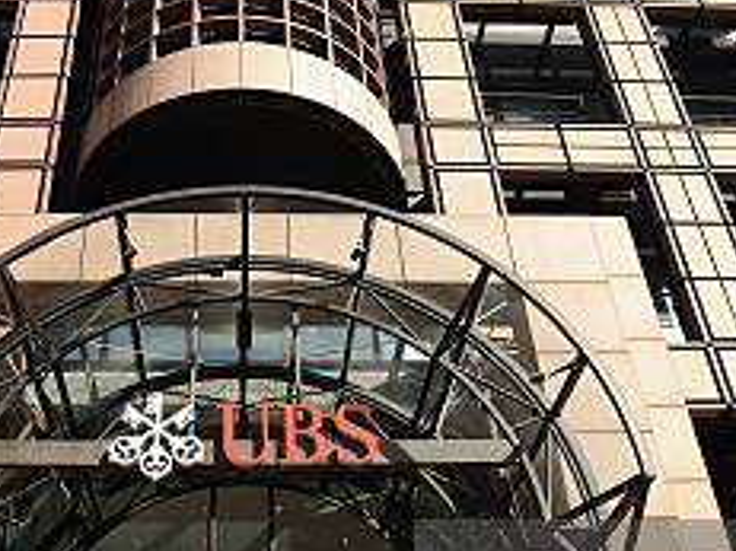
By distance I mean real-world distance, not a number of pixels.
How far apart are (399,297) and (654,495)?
164 inches

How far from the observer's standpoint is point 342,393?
13.9 meters

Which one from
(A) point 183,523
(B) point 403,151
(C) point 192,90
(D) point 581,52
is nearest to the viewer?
(A) point 183,523

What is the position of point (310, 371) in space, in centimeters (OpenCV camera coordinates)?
(-90, 146, 1492)

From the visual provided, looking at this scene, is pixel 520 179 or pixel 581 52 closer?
pixel 520 179

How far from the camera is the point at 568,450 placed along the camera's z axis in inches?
476

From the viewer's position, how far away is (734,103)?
24.1 m

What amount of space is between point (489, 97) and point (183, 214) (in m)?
9.63

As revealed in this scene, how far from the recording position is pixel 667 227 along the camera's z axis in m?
19.6

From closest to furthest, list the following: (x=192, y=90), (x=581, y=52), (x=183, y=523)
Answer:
(x=183, y=523)
(x=192, y=90)
(x=581, y=52)

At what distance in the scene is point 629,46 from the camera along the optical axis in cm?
2349

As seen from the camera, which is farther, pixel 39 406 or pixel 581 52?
pixel 581 52

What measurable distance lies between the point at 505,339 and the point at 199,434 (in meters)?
5.03

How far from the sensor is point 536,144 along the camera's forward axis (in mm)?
21028

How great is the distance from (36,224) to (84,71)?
8619 millimetres

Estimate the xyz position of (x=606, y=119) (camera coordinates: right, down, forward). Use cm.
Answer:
(492, -319, 2241)

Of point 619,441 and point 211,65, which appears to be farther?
point 211,65

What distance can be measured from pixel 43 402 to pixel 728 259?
12625 mm

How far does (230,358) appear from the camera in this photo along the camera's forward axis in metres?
14.5

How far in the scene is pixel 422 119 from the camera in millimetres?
21082

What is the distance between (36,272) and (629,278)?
8.95 meters

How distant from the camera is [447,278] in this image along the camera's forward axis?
1486cm

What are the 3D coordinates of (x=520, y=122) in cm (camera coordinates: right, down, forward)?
(305, -307, 2165)
